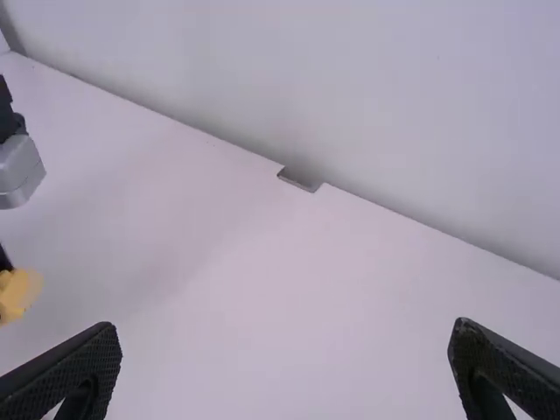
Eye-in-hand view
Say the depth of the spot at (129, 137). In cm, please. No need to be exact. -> 55 centimetres.
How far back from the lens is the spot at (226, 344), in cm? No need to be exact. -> 33 centimetres.
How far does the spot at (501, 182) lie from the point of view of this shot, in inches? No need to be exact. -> 15 inches.
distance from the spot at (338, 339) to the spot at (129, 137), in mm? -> 447 millimetres.
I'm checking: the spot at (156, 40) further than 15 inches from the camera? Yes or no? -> Yes.
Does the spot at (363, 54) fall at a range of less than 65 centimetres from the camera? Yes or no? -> Yes.
